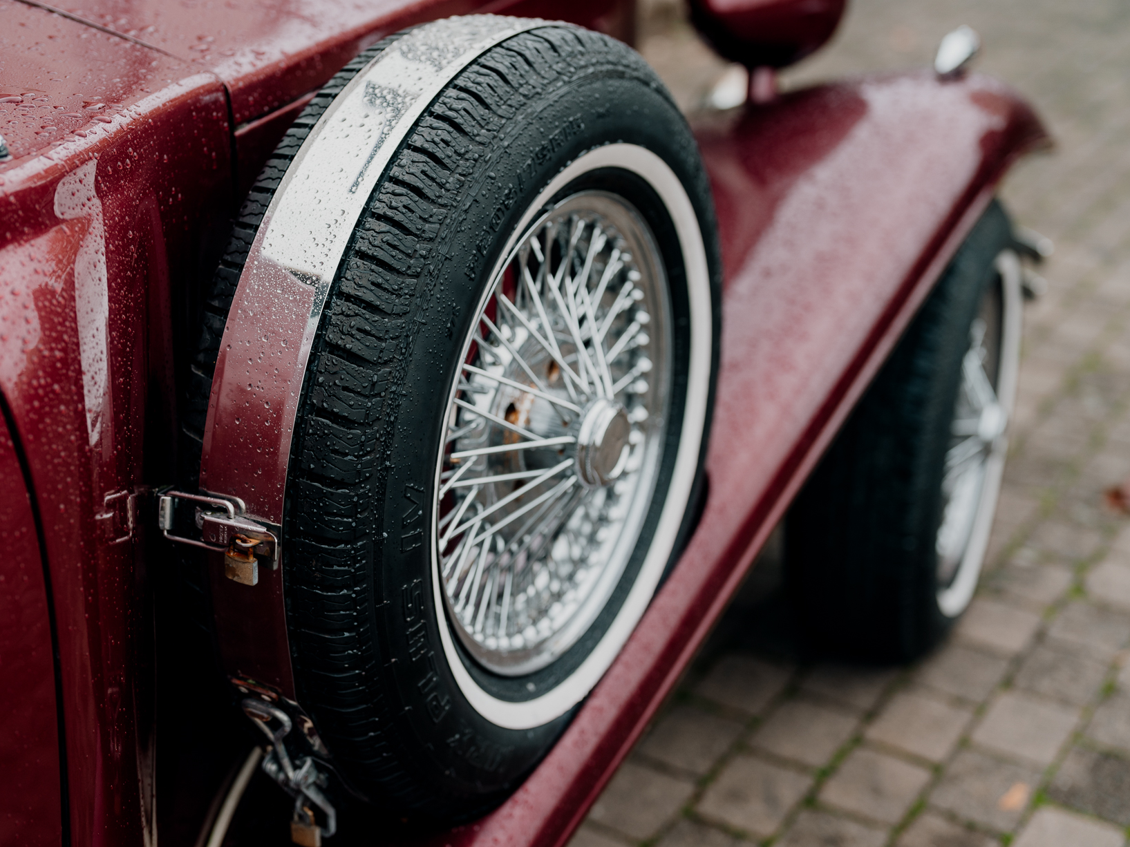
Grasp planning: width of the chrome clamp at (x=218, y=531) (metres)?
0.04
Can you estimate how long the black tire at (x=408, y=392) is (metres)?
0.57
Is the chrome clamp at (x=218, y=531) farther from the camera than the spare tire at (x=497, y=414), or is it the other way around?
spare tire
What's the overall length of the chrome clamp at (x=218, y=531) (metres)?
0.10
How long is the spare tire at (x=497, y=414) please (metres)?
0.64
